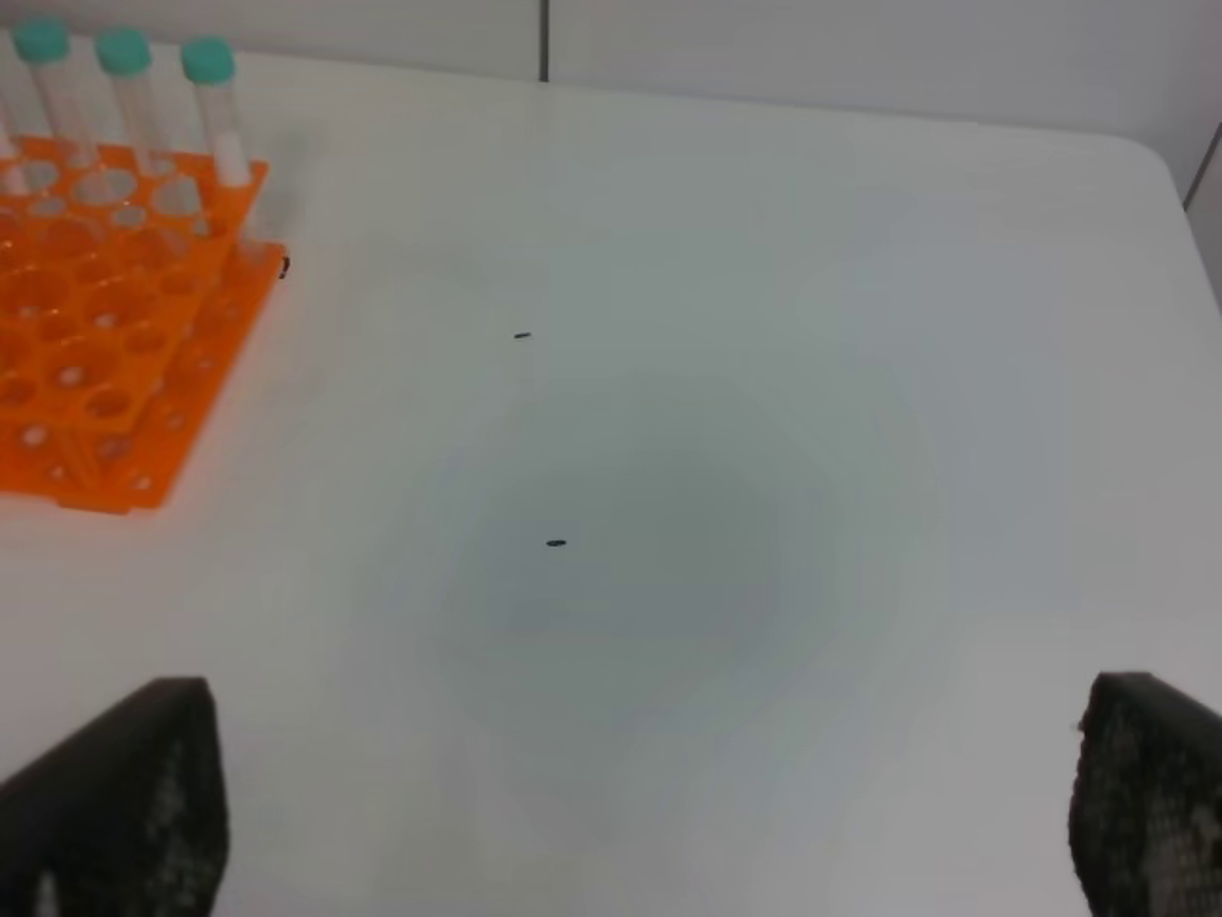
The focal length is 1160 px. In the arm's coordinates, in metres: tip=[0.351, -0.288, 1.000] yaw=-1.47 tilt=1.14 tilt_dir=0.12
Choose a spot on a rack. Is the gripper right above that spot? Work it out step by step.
Rack: pixel (96, 344)
Spot straight below the gripper: below the picture
Error right in the picture ≈ -0.192 m
Error up in the picture ≈ 0.272 m
Picture right, in the arm's axes = (cos(yaw), sin(yaw)) = (cos(-1.47), sin(-1.47)) = (0.101, -0.995)
Picture up, in the arm's axes = (-sin(yaw), cos(yaw)) = (0.995, 0.101)
Move = error right · picture right + error up · picture up = -0.192 · (0.101, -0.995) + 0.272 · (0.995, 0.101) = (0.251, 0.219) m
New position = tip + move = (0.351, -0.288) + (0.251, 0.219) = (0.602, -0.069) m
Distance to move = √(0.251² + 0.219²) = 0.333 m
Lined up (within 0.02 m)? 0.333 ≥ 0.02, so no
